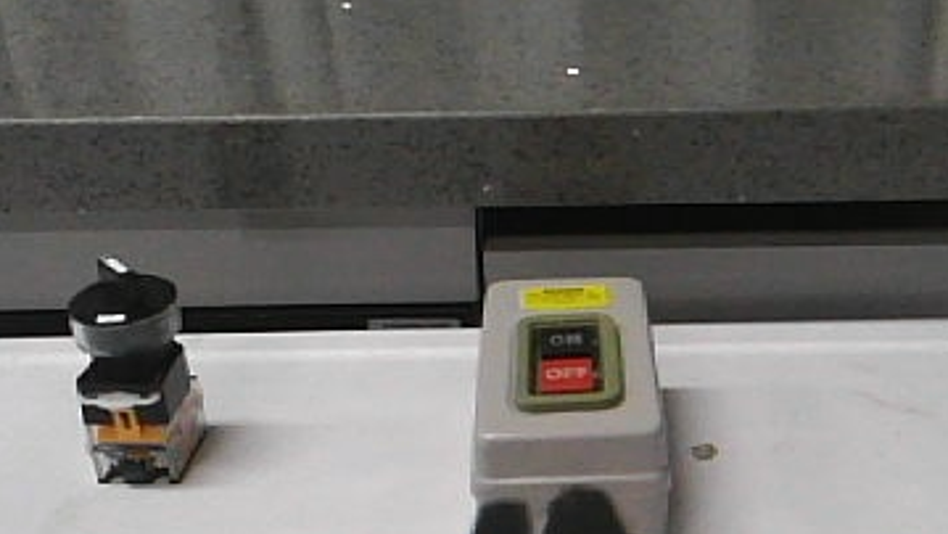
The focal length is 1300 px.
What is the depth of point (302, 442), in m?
0.465
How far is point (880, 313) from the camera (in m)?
0.533
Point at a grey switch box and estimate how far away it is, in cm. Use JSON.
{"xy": [569, 376], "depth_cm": 40.0}
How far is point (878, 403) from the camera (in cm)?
47.4
